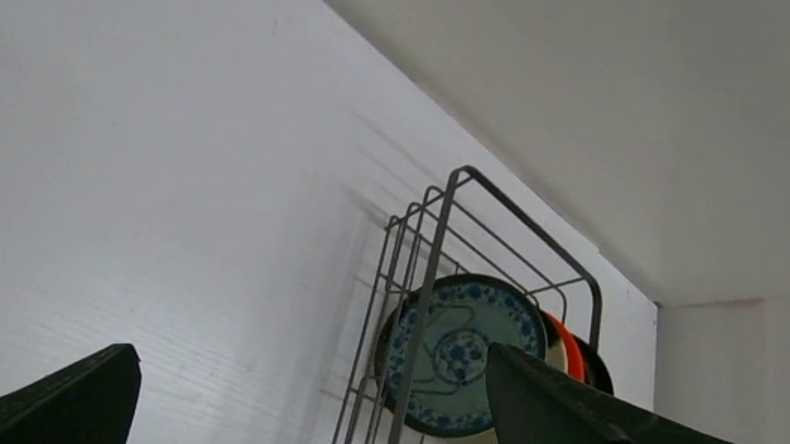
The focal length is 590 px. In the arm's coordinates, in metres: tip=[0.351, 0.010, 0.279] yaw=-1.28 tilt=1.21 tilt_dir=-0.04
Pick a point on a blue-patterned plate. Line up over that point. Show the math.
Blue-patterned plate: at (478, 312)
Where the gripper would land: (33, 388)
Offset right in the picture ≈ 0.339 m
Offset up in the picture ≈ 0.071 m
Picture right, in the arm's axes = (cos(yaw), sin(yaw)) = (cos(-1.28), sin(-1.28)) = (0.287, -0.958)
Picture up, in the arm's axes = (-sin(yaw), cos(yaw)) = (0.958, 0.287)
Move = offset right * picture right + offset up * picture up = 0.339 * (0.287, -0.958) + 0.071 * (0.958, 0.287) = (0.165, -0.304) m
Goal = tip + move = (0.351, 0.010) + (0.165, -0.304) = (0.516, -0.294) m
Distance to move = sqrt(0.165^2 + (-0.304)^2) = 0.346 m
Lined up before moving (within 0.02 m)? 0.346 >= 0.02, so no
